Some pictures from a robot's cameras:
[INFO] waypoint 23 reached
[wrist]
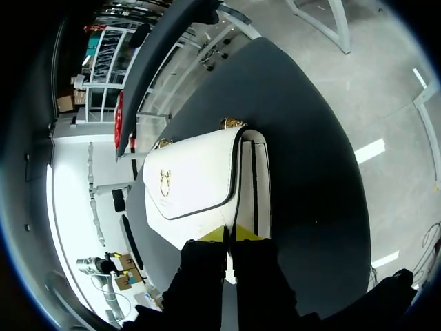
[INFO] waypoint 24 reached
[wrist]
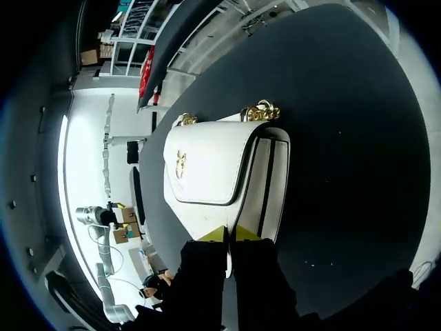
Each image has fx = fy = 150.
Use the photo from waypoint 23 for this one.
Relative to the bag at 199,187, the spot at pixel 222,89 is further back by 5 cm.
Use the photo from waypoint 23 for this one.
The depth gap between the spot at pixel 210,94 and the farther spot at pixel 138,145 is 287 cm.
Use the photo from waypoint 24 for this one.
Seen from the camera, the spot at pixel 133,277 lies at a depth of 214 cm.
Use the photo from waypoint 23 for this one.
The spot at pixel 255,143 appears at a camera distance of 13 cm.
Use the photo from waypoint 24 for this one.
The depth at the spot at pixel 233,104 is 19 cm.
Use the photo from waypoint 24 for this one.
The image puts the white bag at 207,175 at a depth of 13 cm.
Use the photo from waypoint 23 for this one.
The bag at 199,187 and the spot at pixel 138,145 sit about 373 cm from each other.
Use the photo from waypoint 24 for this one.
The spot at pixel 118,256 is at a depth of 204 cm.
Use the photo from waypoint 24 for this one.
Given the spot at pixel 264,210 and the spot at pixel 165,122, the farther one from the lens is the spot at pixel 165,122.
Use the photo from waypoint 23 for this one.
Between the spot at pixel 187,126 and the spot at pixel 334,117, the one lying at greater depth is the spot at pixel 187,126.
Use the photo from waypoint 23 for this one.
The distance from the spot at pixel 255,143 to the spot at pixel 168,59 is 311 cm.
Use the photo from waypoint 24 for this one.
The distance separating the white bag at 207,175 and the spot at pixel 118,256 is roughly 356 cm.
